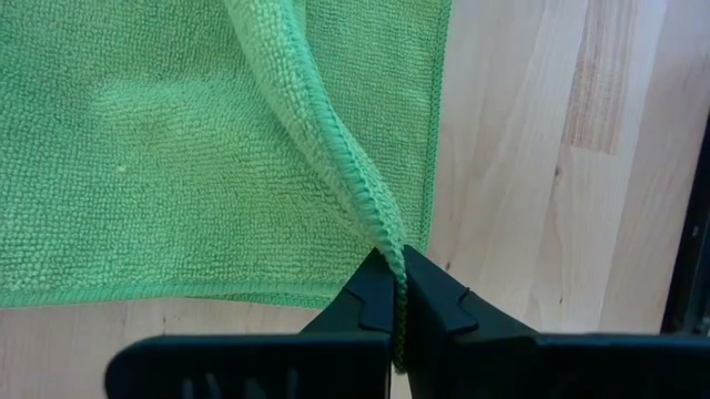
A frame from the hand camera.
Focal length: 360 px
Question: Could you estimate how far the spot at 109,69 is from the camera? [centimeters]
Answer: 13.9

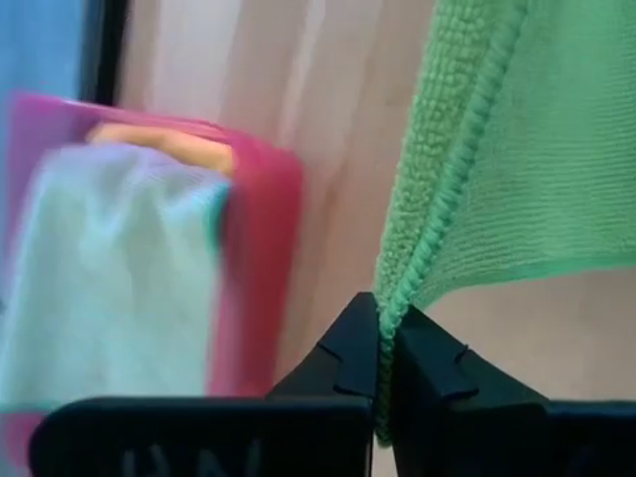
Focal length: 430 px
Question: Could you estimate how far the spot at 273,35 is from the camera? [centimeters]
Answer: 24.2

